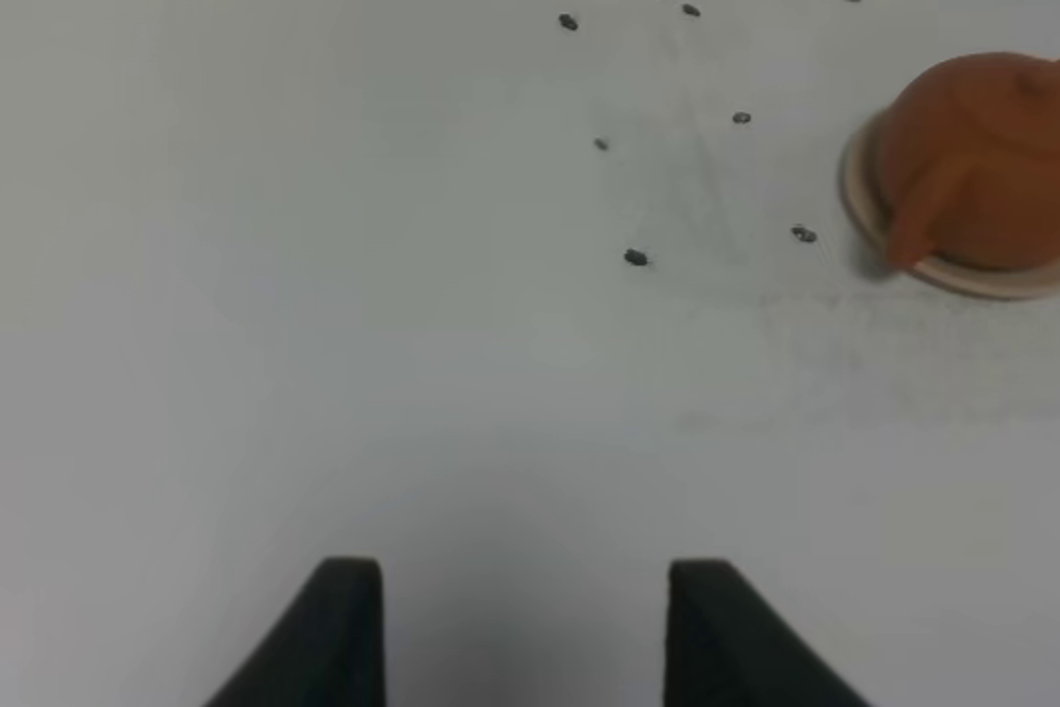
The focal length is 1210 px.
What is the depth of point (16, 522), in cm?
37.9
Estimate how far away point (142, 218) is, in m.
0.458
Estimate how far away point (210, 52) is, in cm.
51.8
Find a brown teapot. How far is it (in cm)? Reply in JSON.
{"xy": [999, 148], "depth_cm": 42.8}
